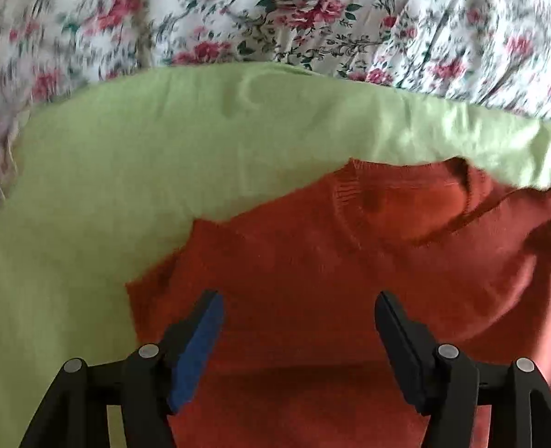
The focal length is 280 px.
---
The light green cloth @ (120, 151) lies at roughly 0.207m from the camera.
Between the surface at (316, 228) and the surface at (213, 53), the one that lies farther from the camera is the surface at (213, 53).
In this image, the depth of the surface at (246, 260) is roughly 0.179m.
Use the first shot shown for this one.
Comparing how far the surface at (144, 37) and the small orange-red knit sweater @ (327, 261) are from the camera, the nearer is the small orange-red knit sweater @ (327, 261).
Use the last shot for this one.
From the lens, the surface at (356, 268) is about 0.175m away.
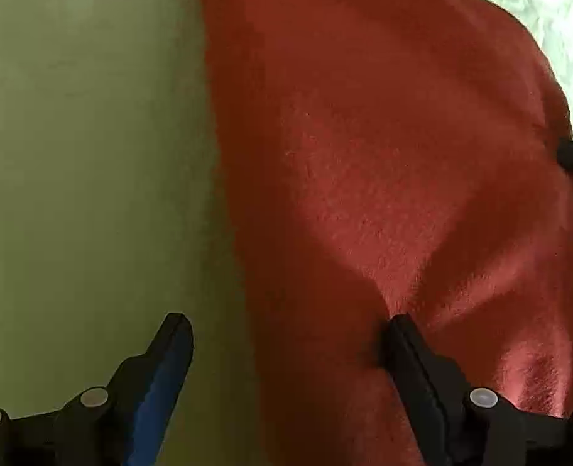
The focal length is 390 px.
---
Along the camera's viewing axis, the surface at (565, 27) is 0.327m out.
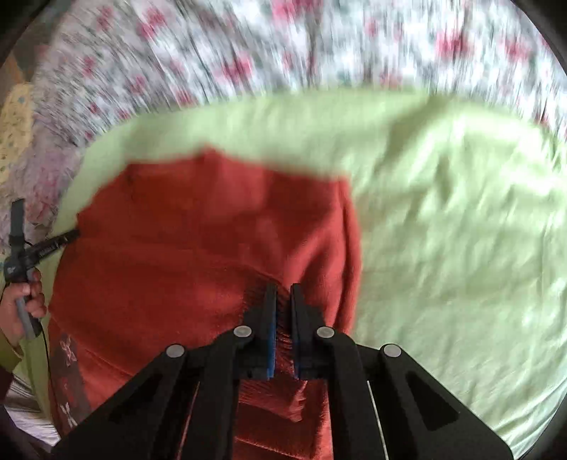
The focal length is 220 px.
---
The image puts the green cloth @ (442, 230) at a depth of 0.146m.
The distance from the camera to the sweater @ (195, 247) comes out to 0.186m.
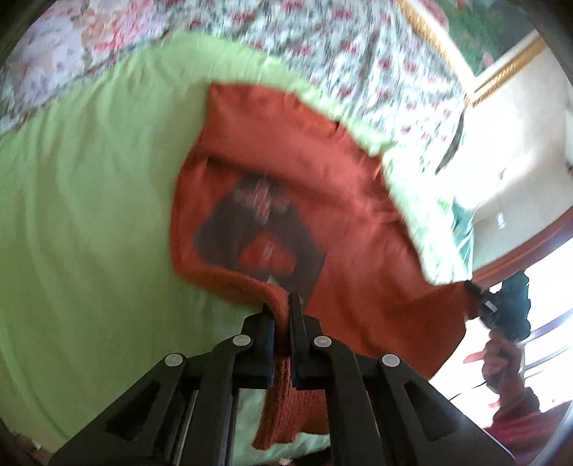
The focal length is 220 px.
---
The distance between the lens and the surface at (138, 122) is 0.223m.
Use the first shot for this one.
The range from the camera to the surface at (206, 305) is 0.101m.
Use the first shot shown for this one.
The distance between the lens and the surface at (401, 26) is 0.219m.
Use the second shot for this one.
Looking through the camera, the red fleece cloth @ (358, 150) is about 0.136m away.
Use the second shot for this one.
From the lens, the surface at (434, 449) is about 0.069m away.
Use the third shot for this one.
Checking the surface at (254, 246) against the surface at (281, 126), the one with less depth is the surface at (254, 246).
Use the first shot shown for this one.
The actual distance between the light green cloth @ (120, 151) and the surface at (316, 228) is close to 0.170m.
